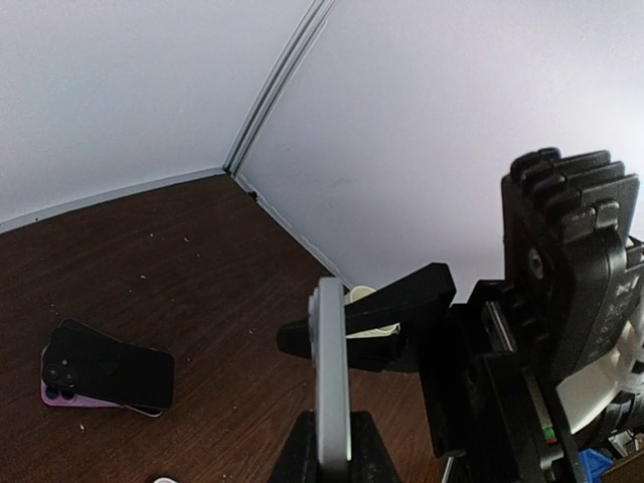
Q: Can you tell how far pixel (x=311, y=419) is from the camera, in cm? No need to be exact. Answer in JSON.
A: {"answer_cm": 8}
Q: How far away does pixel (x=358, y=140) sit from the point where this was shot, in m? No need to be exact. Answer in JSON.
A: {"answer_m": 0.63}
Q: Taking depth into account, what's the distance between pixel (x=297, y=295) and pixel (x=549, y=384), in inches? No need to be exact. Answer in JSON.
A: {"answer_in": 19}
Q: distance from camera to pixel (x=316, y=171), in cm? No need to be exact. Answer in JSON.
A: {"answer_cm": 69}
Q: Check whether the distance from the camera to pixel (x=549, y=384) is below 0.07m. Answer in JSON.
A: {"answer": false}
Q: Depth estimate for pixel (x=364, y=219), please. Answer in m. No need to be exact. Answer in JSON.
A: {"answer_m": 0.68}
